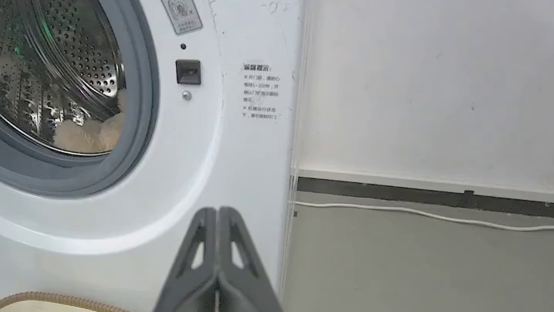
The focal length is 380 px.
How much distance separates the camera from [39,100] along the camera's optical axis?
53.4cm

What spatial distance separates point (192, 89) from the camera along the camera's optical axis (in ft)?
1.15

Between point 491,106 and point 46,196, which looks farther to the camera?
point 491,106

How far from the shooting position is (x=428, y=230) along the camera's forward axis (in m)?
0.91

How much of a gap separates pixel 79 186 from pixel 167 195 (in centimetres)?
11.5

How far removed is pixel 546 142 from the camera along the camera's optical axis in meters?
0.89

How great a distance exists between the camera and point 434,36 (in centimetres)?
81.4

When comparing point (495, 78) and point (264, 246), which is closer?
point (264, 246)

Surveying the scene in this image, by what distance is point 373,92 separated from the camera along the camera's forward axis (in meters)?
0.88

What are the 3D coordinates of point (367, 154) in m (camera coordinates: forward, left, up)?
(0.948, -0.206, 0.000)

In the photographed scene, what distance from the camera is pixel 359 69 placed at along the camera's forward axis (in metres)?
0.86

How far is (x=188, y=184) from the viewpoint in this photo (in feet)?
1.30

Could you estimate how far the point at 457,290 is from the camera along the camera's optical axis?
0.77 meters

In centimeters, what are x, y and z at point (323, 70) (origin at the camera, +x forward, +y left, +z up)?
(87.0, -9.4, 18.2)

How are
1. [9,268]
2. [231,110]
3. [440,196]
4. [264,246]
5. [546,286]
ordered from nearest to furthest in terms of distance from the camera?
[231,110] → [264,246] → [9,268] → [546,286] → [440,196]

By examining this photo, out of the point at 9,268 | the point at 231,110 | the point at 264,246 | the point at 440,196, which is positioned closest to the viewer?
the point at 231,110

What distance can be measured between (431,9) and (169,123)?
0.62 meters

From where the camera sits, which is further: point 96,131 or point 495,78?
point 495,78

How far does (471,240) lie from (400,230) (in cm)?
14.5

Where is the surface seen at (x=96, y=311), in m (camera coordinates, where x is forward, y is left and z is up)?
(0.486, 0.256, -0.221)

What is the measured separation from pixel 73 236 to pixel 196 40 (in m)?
0.32

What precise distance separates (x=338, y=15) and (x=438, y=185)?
0.45m

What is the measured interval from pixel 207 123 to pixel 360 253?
1.917ft
